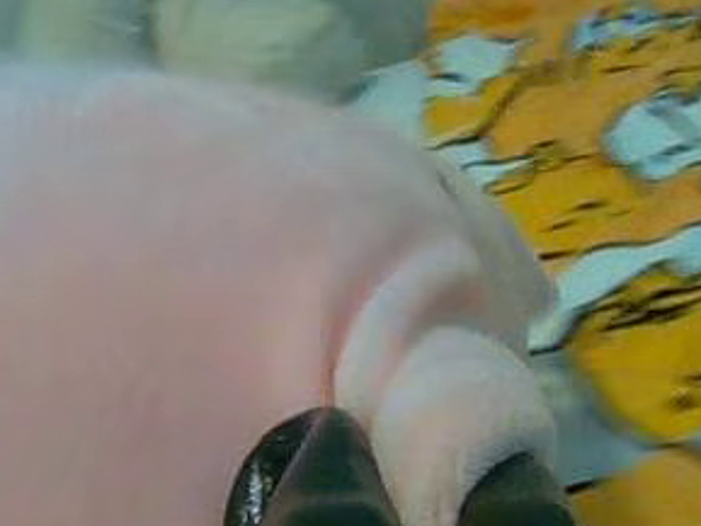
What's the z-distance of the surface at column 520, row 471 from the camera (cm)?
7.9
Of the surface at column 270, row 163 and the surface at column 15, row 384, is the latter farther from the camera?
no
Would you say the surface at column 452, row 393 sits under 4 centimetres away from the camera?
no
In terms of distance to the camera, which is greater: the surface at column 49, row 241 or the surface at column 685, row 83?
surface at column 685, row 83
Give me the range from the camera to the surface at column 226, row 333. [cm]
11.6
